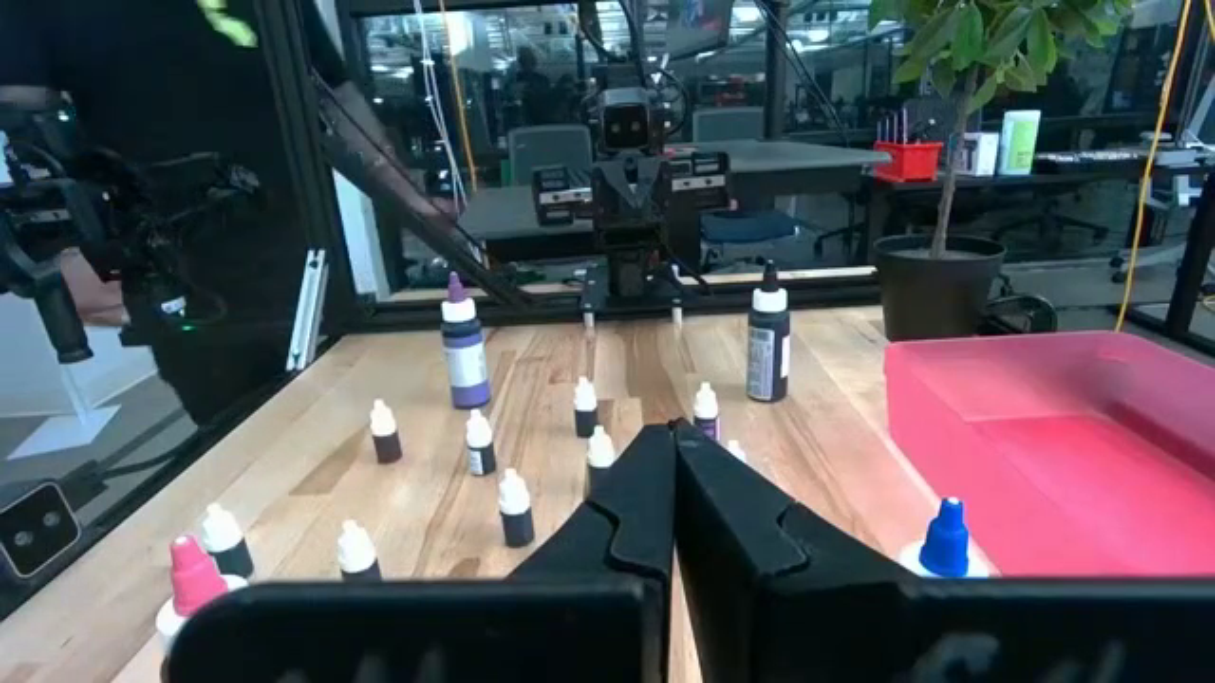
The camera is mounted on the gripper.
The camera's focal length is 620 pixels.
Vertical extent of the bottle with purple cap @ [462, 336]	9.6 cm
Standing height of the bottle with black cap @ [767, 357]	9.6 cm
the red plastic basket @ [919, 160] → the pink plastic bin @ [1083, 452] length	230.8 cm
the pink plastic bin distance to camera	42.4 cm
